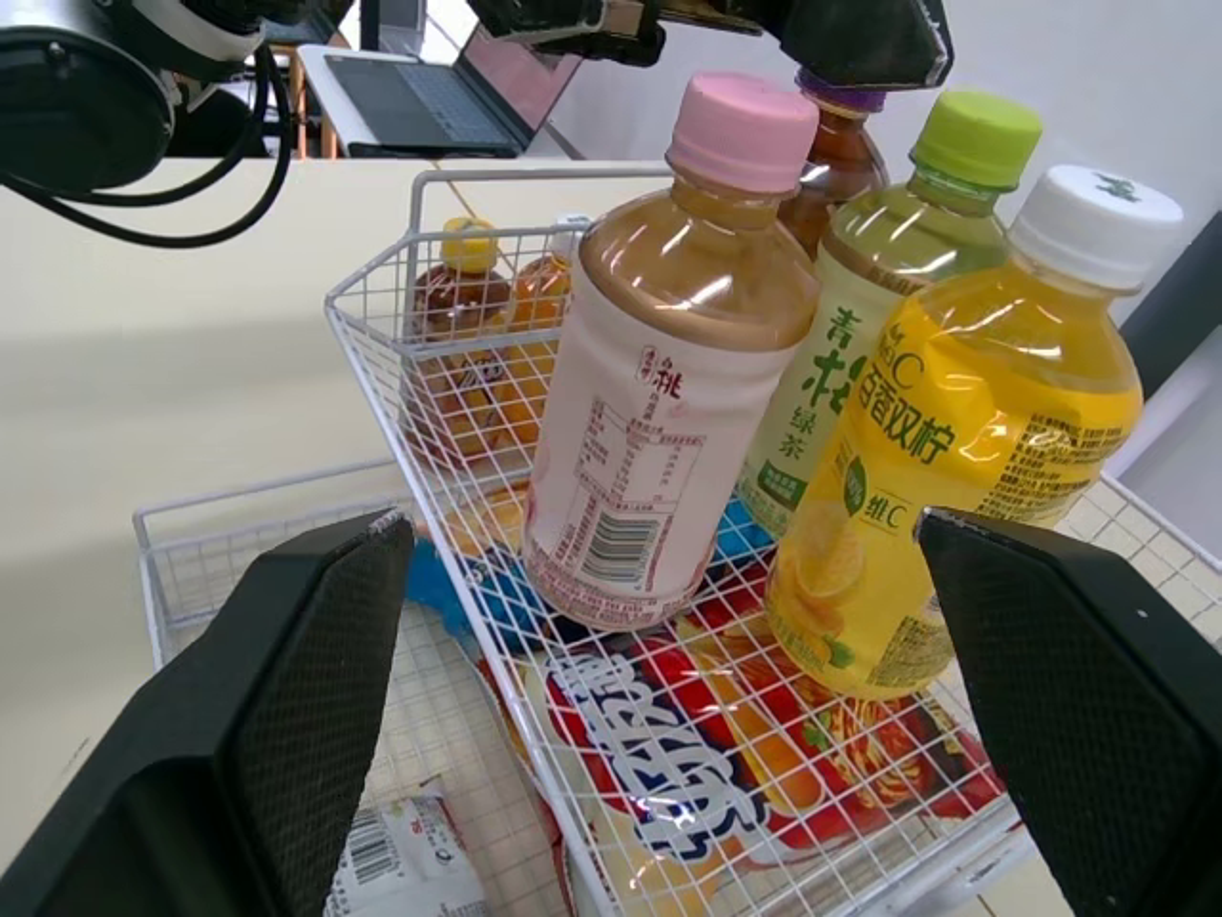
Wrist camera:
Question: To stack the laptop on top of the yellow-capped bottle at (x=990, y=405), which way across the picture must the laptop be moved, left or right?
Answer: Right.

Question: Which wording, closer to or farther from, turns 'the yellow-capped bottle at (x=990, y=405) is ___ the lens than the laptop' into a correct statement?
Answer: Closer to.

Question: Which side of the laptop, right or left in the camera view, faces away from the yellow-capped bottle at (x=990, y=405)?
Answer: Left.

